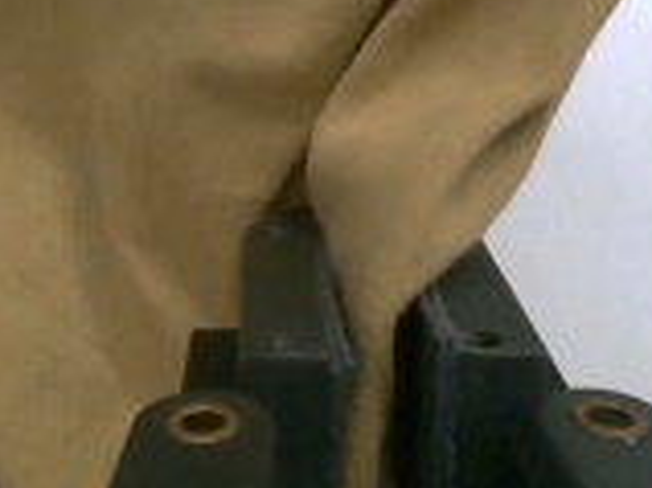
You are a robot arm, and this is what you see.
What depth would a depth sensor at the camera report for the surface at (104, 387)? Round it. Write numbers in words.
five inches

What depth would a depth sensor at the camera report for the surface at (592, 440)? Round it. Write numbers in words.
three inches

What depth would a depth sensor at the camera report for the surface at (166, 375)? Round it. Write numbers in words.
four inches

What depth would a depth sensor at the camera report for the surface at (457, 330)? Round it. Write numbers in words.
three inches

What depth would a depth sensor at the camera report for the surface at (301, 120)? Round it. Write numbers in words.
four inches

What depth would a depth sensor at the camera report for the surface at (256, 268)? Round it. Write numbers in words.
three inches

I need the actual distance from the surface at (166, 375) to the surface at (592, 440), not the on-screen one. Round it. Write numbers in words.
two inches

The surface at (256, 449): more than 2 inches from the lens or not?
yes

